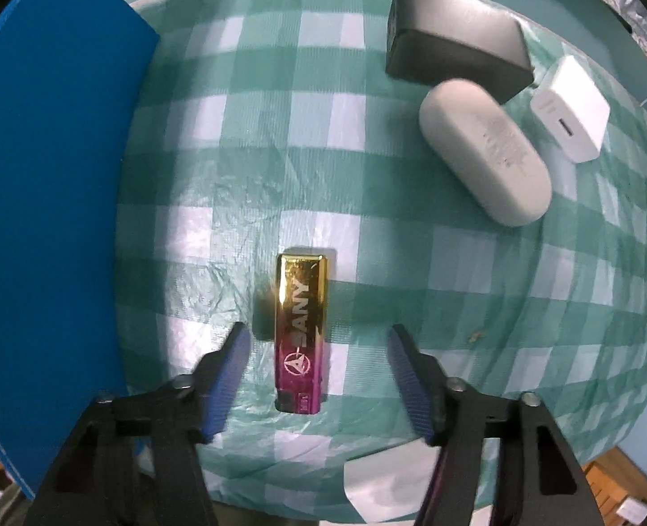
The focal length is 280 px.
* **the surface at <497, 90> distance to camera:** 9.3 centimetres
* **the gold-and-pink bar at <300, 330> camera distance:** 11.8 centimetres
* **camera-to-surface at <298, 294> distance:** 11.7 centimetres
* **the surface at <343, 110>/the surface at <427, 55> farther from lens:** The surface at <343, 110>
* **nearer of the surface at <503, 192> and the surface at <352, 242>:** The surface at <503, 192>
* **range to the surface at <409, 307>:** 12.6 centimetres
